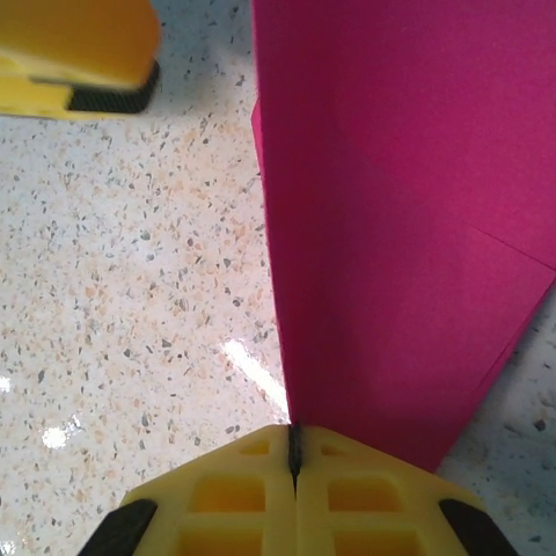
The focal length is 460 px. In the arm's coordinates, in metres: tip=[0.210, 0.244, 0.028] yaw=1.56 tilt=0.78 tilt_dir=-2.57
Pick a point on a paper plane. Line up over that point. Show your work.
Paper plane: pixel (416, 197)
Where the gripper would land: (338, 435)
Gap right in the picture ~ 0.024 m
Gap up in the picture ~ 0.053 m
Picture right, in the arm's axes = (cos(yaw), sin(yaw)) = (cos(1.56), sin(1.56)) = (0.011, 1.000)
Picture up, in the arm's axes = (-sin(yaw), cos(yaw)) = (-1.000, 0.011)
Move = gap right * picture right + gap up * picture up = 0.024 * (0.011, 1.000) + 0.053 * (-1.000, 0.011) = (-0.053, 0.025) m
New position = tip + move = (0.210, 0.244) + (-0.053, 0.025) = (0.157, 0.269) m
Distance to move = sqrt((-0.053)**2 + 0.025**2) = 0.059 m
Lined up already (within 0.02 m)? 0.059 >= 0.02, so no
